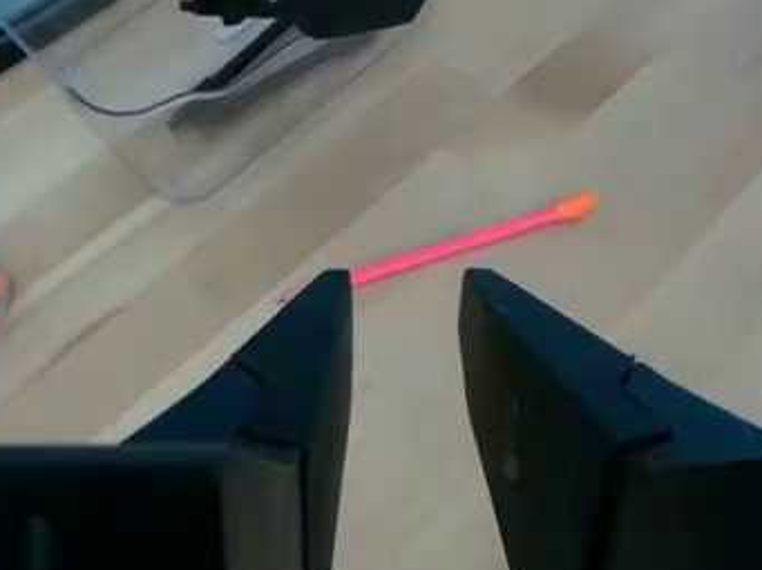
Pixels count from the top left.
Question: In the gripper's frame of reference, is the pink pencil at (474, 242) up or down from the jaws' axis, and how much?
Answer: Down: 11.0cm.

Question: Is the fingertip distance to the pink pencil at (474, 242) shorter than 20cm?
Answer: No.

